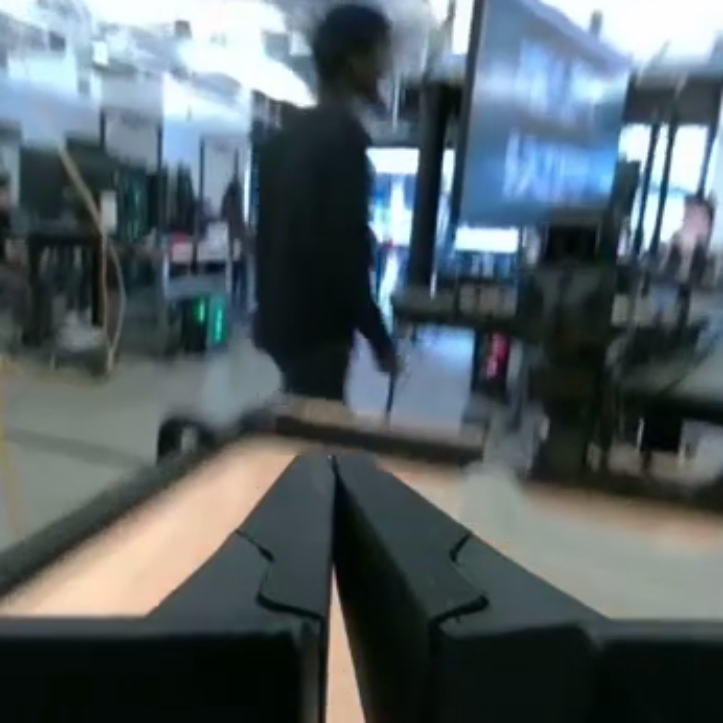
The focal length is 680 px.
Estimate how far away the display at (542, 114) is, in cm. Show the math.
Physical size ≈ 39.8 cm
Endpoints: (530, 224), (555, 12)
Apparent size = √((555 − 530)² + (224 − 12)²) = 213 px
Depth = focal length × physical size / apparent size = 680 × 39.8 / 213 = 127.1 cm
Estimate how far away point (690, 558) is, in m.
0.460
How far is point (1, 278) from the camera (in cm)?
436.9
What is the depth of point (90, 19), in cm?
475.5
